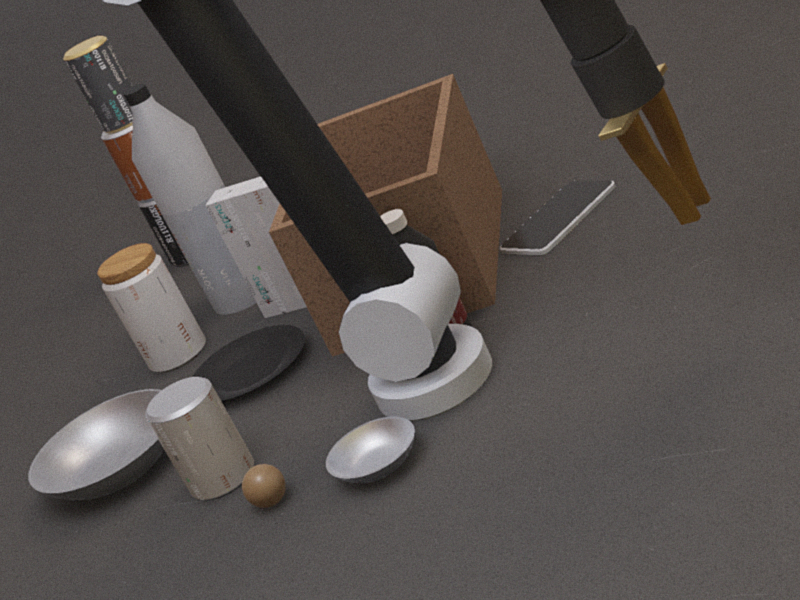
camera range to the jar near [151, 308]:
5.7 feet
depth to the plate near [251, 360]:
5.6 feet
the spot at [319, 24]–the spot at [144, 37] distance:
2.5 feet
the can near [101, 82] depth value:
6.4 feet
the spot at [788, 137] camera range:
5.4 feet
